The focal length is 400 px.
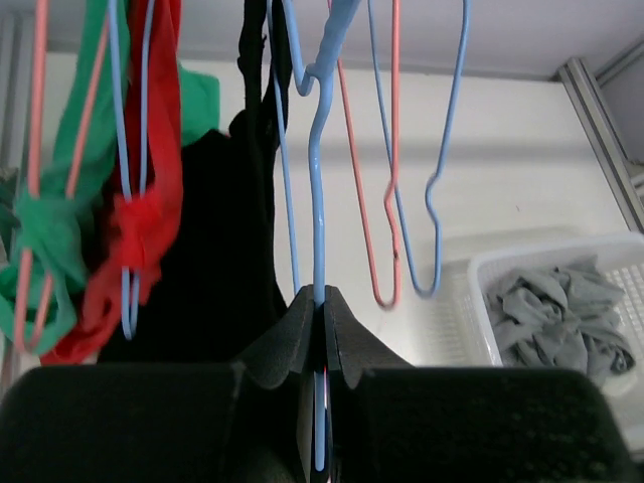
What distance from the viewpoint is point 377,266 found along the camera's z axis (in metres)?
0.60

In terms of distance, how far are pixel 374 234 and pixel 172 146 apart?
0.37 m

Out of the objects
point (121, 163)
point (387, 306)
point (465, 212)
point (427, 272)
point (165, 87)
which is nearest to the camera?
point (121, 163)

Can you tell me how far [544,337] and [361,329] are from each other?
0.57m

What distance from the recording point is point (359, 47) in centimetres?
71.2

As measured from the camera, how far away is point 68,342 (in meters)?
0.38

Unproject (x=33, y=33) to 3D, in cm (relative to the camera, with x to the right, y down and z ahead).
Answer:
(-41.6, -30.6, 56.0)

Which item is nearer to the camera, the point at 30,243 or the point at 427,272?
the point at 30,243

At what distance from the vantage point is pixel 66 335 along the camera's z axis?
0.37 metres

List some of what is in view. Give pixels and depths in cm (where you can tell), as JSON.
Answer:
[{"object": "red garment", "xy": [152, 201], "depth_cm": 23.7}, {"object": "blue hanger", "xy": [319, 201]}]

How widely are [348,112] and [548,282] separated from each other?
0.42 metres

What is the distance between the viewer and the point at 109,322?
1.140 feet

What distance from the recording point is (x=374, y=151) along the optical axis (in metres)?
0.67

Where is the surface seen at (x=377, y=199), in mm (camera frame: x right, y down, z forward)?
(87, -78, 642)

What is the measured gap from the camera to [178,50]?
0.65 metres

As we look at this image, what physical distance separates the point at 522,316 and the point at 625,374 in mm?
215

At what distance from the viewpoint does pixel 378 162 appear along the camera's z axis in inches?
26.26

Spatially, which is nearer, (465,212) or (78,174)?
(78,174)
